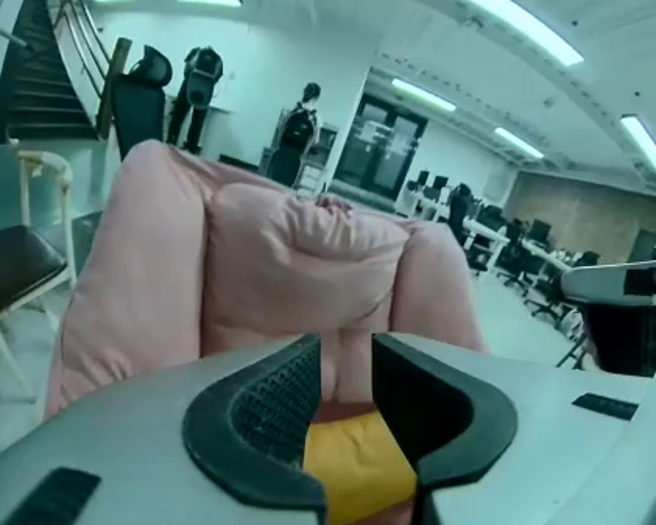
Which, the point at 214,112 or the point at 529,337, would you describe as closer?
the point at 529,337

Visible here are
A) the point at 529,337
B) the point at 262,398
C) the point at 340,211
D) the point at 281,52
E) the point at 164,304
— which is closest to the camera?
the point at 262,398

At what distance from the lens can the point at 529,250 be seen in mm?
3574

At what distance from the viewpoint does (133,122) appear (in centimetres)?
79.1

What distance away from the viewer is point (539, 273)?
340.7 centimetres

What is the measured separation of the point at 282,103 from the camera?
2821 millimetres

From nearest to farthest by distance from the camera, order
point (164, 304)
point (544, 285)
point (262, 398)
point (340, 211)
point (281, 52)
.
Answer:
point (262, 398) < point (164, 304) < point (340, 211) < point (281, 52) < point (544, 285)

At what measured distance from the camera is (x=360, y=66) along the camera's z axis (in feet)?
8.478

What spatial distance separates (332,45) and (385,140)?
2.034 m

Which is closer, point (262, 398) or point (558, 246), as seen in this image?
point (262, 398)

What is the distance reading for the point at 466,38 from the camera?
167.7cm

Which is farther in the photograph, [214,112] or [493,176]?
[493,176]

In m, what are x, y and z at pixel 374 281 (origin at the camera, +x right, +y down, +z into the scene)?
(0.085, 0.035, 0.429)

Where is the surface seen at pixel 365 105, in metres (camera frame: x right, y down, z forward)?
(0.691, -2.937, 3.760)

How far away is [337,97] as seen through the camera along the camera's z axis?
2.783m

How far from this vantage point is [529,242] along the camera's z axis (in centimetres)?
367.6

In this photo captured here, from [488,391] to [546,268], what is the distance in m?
5.258

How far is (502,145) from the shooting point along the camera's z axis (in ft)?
12.205

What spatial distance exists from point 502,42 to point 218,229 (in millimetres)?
2924

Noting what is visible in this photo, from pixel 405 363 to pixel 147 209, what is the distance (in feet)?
0.975

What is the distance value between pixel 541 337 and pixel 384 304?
3104 mm

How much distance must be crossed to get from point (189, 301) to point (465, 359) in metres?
0.301

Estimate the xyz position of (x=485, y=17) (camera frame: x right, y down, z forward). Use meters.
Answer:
(1.423, -2.134, 1.145)
